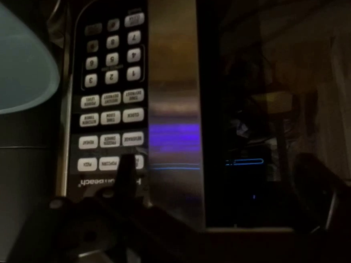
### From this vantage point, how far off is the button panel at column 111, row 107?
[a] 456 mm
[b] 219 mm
b

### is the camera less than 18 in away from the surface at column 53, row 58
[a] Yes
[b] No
a

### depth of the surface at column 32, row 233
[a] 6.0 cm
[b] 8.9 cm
b

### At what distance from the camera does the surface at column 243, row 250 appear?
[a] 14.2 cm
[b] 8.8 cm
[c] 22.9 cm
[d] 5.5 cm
b

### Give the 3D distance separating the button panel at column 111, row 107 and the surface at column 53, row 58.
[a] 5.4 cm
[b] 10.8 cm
a

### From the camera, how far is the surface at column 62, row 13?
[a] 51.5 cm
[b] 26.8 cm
b

